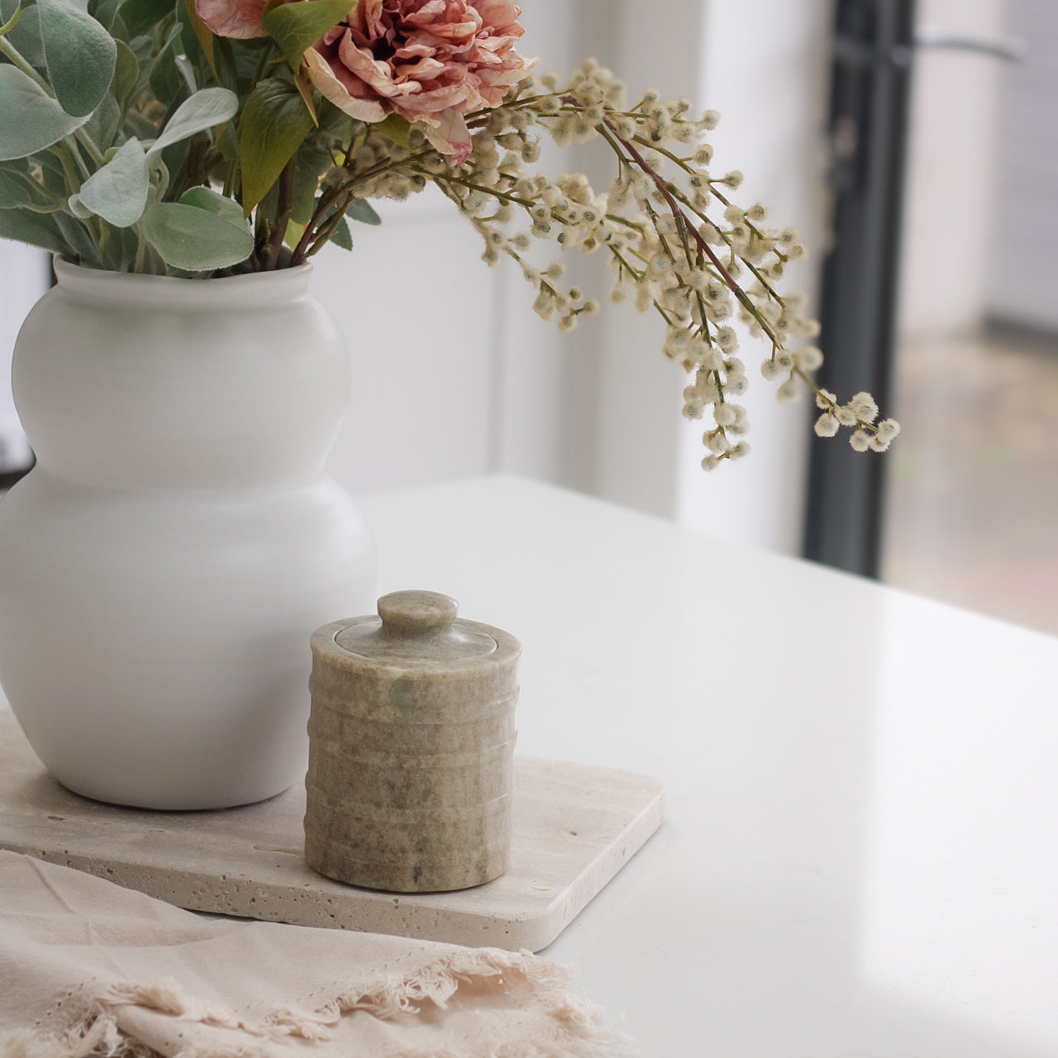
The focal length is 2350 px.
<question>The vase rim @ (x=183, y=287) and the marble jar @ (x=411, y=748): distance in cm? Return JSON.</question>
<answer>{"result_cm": 23}</answer>
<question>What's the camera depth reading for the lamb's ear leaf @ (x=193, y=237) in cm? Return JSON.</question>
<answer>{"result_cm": 99}</answer>
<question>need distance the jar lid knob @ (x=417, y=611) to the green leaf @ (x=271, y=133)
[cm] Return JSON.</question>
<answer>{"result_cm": 22}</answer>
